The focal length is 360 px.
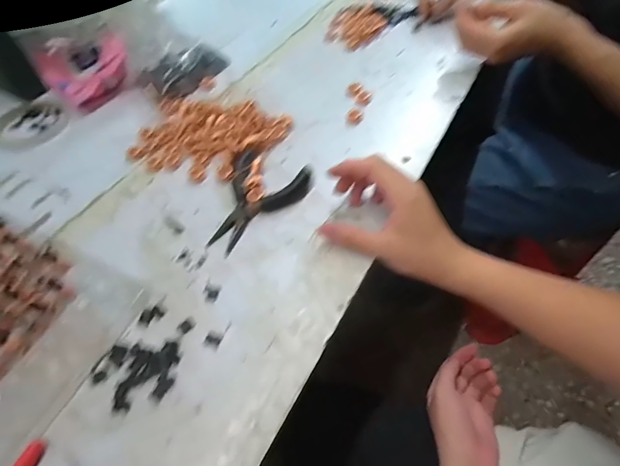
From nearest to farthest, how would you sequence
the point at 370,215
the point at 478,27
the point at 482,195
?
the point at 370,215, the point at 478,27, the point at 482,195

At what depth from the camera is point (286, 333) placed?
300 millimetres

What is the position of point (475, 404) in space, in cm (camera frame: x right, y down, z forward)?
(19.5, 20.1, 42.0)

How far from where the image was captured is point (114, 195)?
15.55 inches

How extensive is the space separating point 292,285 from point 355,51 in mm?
402

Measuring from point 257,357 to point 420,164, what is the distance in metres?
0.27

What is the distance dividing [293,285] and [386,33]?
1.529ft

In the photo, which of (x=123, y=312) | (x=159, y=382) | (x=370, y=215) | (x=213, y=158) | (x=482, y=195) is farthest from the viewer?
(x=482, y=195)

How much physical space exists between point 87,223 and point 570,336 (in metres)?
0.47

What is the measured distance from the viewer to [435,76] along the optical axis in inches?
19.85

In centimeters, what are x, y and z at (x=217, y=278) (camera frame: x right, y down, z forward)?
(-8.5, 4.2, 32.8)

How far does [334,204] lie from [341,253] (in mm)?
59

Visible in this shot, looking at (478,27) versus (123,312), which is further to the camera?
(478,27)

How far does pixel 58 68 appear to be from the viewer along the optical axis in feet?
1.65

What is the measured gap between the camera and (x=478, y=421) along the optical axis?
39.4 centimetres

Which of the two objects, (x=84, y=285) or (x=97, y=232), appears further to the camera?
(x=97, y=232)

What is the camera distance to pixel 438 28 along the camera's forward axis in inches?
22.78

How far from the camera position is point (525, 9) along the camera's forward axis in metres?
0.43

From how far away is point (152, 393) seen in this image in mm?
271

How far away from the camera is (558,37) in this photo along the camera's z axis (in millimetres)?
429

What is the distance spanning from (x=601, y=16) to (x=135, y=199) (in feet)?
2.30

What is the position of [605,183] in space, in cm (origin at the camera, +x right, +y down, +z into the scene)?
(45.4, -7.6, 54.9)

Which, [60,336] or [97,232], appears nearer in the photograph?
[60,336]
